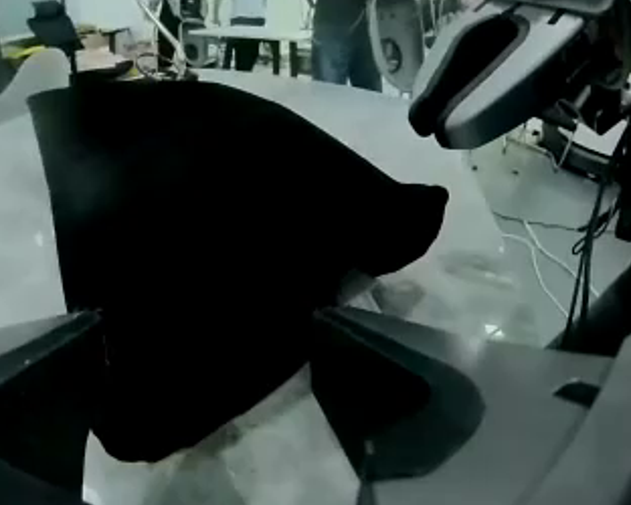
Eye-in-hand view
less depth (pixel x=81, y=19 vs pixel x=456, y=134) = pixel x=456, y=134
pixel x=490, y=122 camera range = 151 millimeters
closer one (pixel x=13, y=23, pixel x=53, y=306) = pixel x=53, y=306
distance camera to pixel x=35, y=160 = 238 millimeters
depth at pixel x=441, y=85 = 175 millimeters
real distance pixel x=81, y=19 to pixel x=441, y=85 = 3622 millimeters
